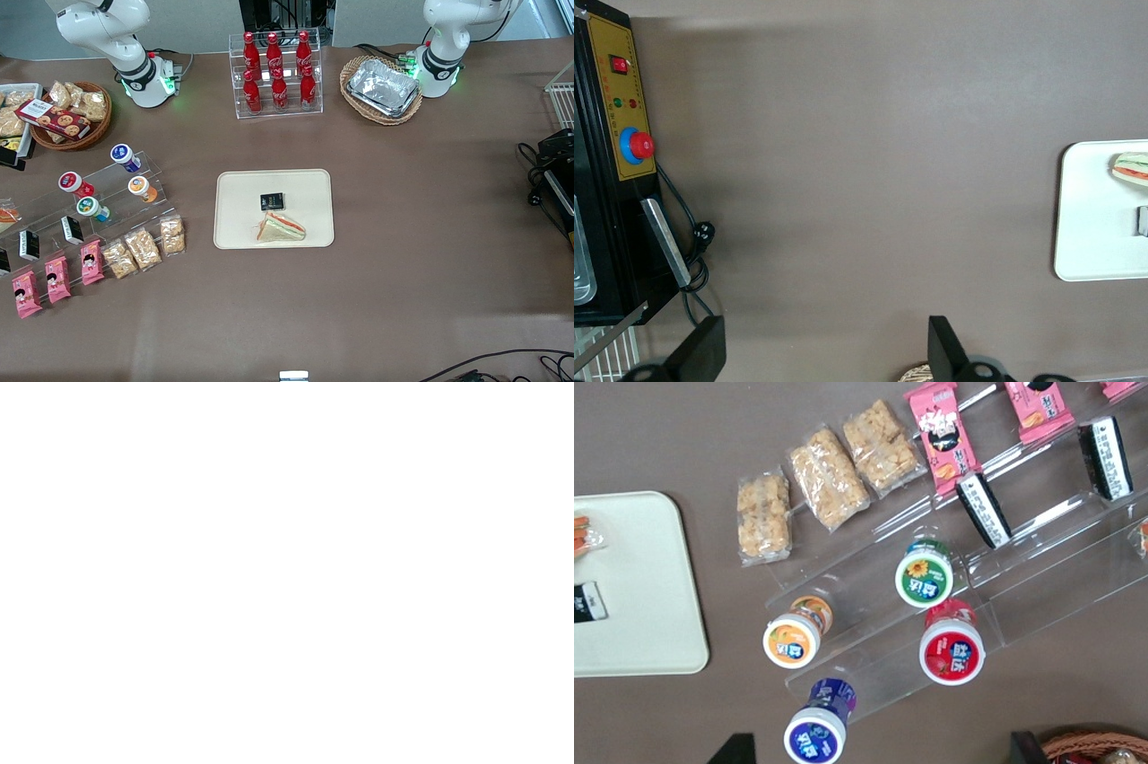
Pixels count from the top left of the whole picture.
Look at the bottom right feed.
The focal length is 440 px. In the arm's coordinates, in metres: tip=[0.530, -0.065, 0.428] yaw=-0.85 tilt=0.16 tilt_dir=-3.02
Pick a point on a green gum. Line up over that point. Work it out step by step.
Green gum: at (924, 578)
Spot straight below the gripper: (932, 569)
Gap right in the image ≈ -0.007 m
Gap up in the image ≈ -0.008 m
Image right, in the arm's axes = (cos(yaw), sin(yaw)) = (cos(-0.85), sin(-0.85)) = (0.660, -0.751)
Image up, in the arm's axes = (-sin(yaw), cos(yaw)) = (0.751, 0.660)
Move = gap right · image right + gap up · image up = -0.007 · (0.660, -0.751) + (-0.008) · (0.751, 0.660) = (-0.011, 0.000) m
New position = tip + move = (0.530, -0.065) + (-0.011, 0.000) = (0.519, -0.065) m
Length of the move = √((-0.011)² + 0.000²) = 0.011 m
Lined up before the move (within 0.02 m)? 0.011 < 0.02, so yes
